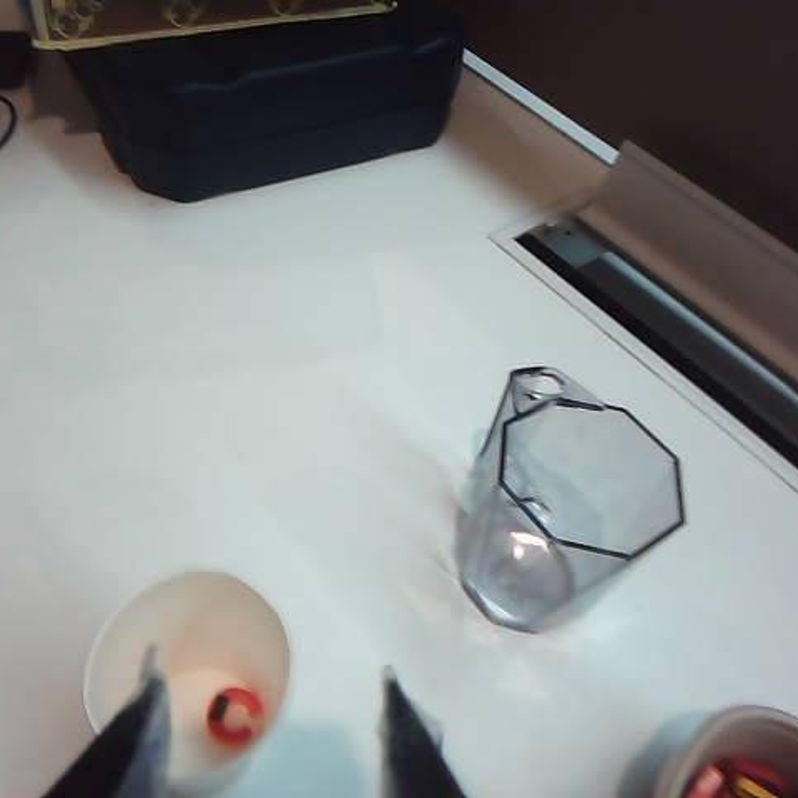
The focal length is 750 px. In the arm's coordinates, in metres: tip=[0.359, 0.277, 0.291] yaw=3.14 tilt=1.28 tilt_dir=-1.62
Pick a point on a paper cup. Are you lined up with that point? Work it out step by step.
Paper cup: at (218, 635)
Spot straight below the gripper: below the picture
Gap right in the picture ≈ -0.017 m
Gap up in the picture ≈ 0.101 m
Picture right, in the arm's axes = (cos(yaw), sin(yaw)) = (cos(3.14), sin(3.14)) = (-1.000, 0.002)
Picture up, in the arm's axes = (-sin(yaw), cos(yaw)) = (-0.002, -1.000)
Move = gap right × picture right + gap up × picture up = -0.017 × (-1.000, 0.002) + 0.101 × (-0.002, -1.000) = (0.017, -0.101) m
Goal = tip + move = (0.359, 0.277) + (0.017, -0.101) = (0.376, 0.176) m
Length of the move = √(0.017² + (-0.101)²) = 0.102 m
Lined up (within 0.02 m)? 0.102 ≥ 0.02, so no
